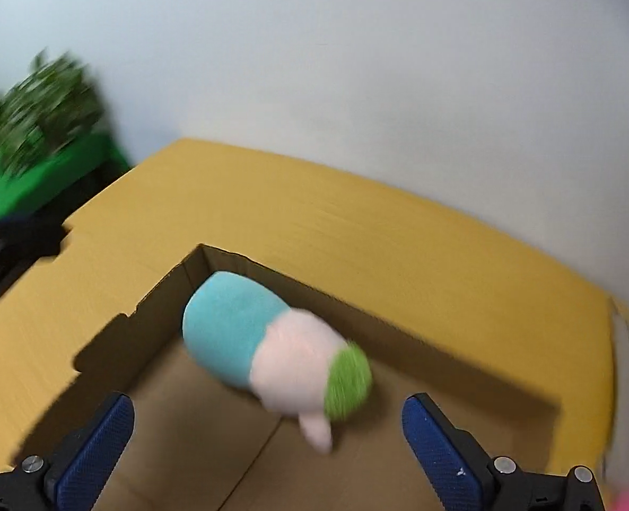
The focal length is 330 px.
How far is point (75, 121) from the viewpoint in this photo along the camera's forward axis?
449 millimetres

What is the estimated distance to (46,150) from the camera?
449 mm

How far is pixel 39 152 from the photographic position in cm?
44.3

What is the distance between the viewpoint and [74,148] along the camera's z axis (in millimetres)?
468
